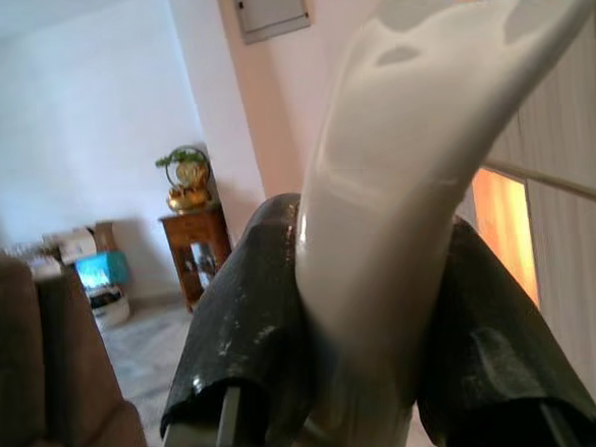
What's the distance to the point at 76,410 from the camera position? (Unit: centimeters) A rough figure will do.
96cm
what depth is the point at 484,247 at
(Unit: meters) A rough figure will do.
0.07m
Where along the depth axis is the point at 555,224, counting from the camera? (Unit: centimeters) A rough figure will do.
102cm
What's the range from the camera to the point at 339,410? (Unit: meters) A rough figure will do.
0.07m
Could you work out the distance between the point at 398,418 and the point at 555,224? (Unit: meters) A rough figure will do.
1.14m
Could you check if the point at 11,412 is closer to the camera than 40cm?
no
